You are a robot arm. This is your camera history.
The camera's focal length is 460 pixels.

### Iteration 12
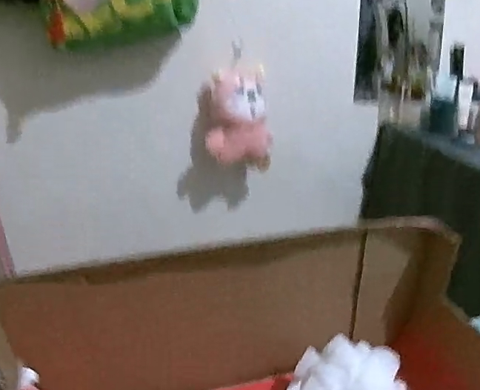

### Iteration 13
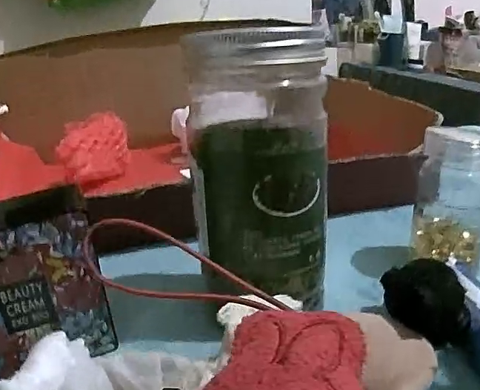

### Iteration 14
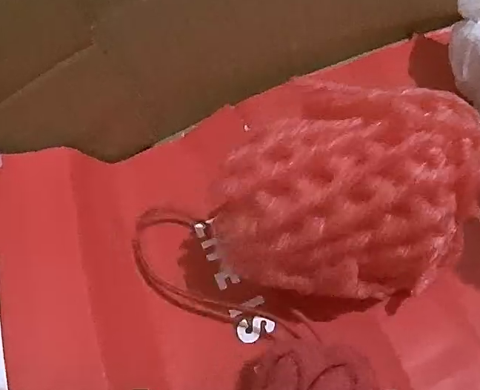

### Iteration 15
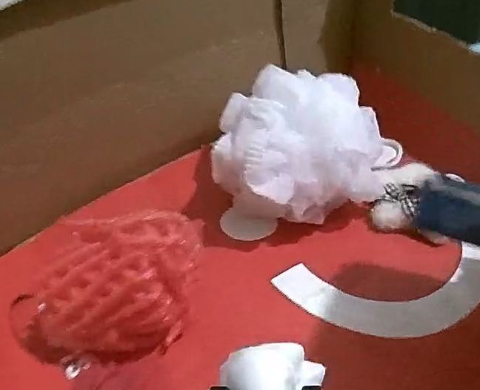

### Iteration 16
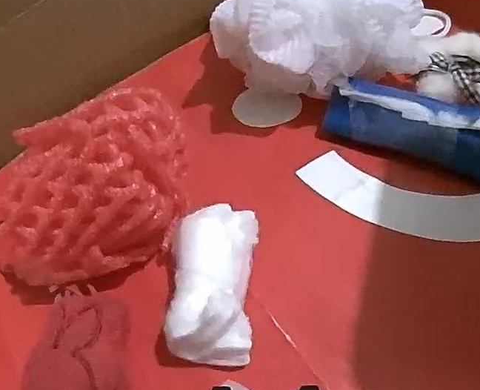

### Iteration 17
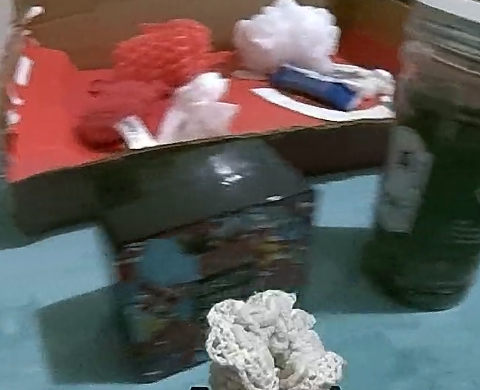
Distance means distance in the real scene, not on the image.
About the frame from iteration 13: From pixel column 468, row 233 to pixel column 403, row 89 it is 98 cm.
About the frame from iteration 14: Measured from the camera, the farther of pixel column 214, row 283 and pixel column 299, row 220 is pixel column 214, row 283.
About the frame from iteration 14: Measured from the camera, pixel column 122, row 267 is 16 cm away.
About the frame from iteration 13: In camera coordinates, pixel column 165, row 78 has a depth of 50 cm.
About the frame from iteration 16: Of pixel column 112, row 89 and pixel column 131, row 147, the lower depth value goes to pixel column 131, row 147.
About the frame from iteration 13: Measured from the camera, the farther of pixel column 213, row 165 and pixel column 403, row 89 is pixel column 403, row 89.
